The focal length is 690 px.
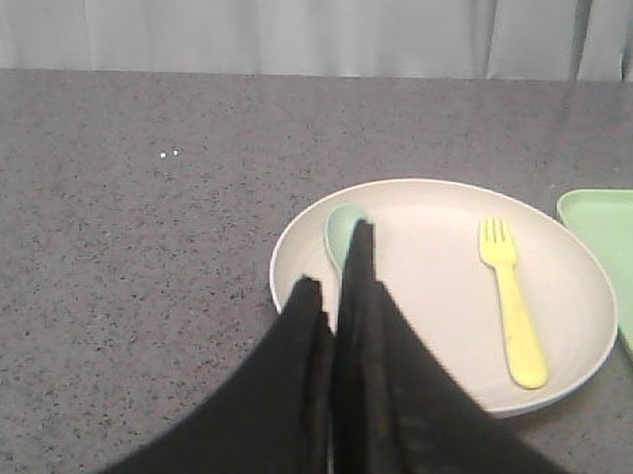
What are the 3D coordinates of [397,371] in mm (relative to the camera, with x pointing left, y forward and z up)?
(-10, 89, -17)

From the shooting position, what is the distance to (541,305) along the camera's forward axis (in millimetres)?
472

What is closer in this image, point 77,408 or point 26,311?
point 77,408

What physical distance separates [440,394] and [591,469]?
0.341 m

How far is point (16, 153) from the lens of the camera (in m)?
0.625

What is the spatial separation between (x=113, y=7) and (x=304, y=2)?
0.201 metres

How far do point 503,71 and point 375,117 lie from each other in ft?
0.639

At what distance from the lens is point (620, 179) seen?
2.004 feet

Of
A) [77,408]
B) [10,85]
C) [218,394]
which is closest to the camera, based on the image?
[218,394]

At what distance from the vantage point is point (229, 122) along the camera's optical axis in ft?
2.242

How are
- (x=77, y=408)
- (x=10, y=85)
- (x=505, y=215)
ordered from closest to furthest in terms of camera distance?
(x=77, y=408), (x=505, y=215), (x=10, y=85)

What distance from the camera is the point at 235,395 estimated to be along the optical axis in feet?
0.274

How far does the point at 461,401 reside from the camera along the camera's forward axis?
8.4 cm

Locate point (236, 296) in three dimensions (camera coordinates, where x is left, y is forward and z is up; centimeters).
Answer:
(5.4, 48.2, -4.0)

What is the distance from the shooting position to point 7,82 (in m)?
0.739

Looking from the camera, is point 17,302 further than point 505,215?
No

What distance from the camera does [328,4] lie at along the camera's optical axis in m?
0.732

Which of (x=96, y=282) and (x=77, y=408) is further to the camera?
(x=96, y=282)

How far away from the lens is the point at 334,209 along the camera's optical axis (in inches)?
20.54

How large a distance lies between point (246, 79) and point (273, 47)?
1.86 inches

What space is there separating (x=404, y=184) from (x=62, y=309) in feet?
0.857

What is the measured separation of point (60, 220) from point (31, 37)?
30.1 centimetres

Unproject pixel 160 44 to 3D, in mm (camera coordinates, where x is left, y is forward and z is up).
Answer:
(171, 753, 211)
